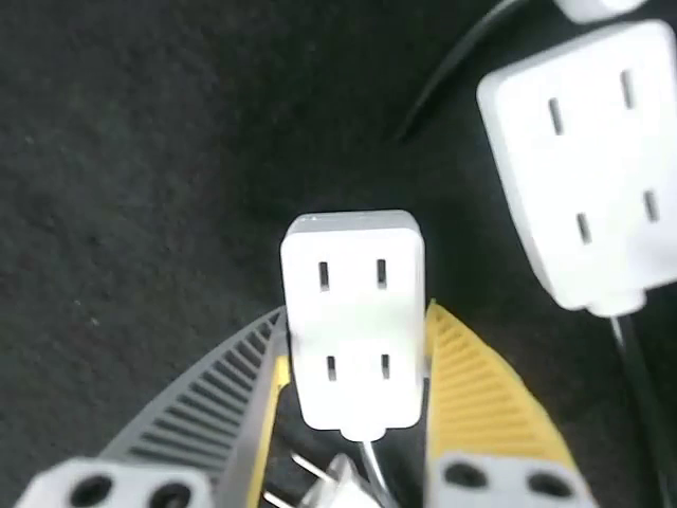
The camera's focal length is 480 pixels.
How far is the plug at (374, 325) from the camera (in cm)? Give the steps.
Real size ~ 2.9 cm
Endpoints: (289, 328), (423, 324)
Size in pixels = sqrt((423 - 289)**2 + (328 - 324)**2) = 134 px
Depth = focal length * real size / size in pixels = 480 * 2.9 / 134 = 10.4 cm
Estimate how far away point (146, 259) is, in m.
0.127
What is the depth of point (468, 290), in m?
0.119
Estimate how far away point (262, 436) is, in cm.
9.4
